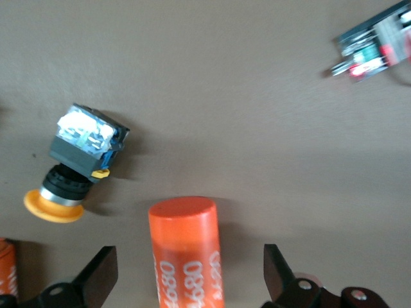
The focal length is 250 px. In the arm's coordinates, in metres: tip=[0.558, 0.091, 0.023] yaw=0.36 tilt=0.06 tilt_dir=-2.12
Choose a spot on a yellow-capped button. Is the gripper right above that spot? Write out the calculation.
Yellow-capped button: pixel (77, 160)
Where the gripper would land: (191, 250)
Error right in the picture: about -0.075 m
Error up in the picture: about 0.061 m
Picture right, in the arm's axes = (cos(yaw), sin(yaw)) = (cos(0.36), sin(0.36)) = (0.936, 0.352)
Picture up, in the arm's axes = (-sin(yaw), cos(yaw)) = (-0.352, 0.936)
Move = error right * picture right + error up * picture up = -0.075 * (0.936, 0.352) + 0.061 * (-0.352, 0.936) = (-0.092, 0.031) m
New position = tip + move = (0.558, 0.091) + (-0.092, 0.031) = (0.466, 0.122) m
Length of the move = sqrt((-0.092)^2 + 0.031^2) = 0.097 m
Lined up (within 0.02 m)? 0.097 >= 0.02, so no
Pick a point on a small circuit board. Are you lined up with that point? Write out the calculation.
Small circuit board: pixel (372, 55)
Where the gripper would land: (191, 250)
Error right in the picture: about 0.124 m
Error up in the picture: about 0.127 m
Picture right, in the arm's axes = (cos(yaw), sin(yaw)) = (cos(0.36), sin(0.36)) = (0.936, 0.352)
Picture up, in the arm's axes = (-sin(yaw), cos(yaw)) = (-0.352, 0.936)
Move = error right * picture right + error up * picture up = 0.124 * (0.936, 0.352) + 0.127 * (-0.352, 0.936) = (0.071, 0.163) m
New position = tip + move = (0.558, 0.091) + (0.071, 0.163) = (0.629, 0.254) m
Length of the move = sqrt(0.071^2 + 0.163^2) = 0.178 m
Lined up (within 0.02 m)? 0.178 >= 0.02, so no
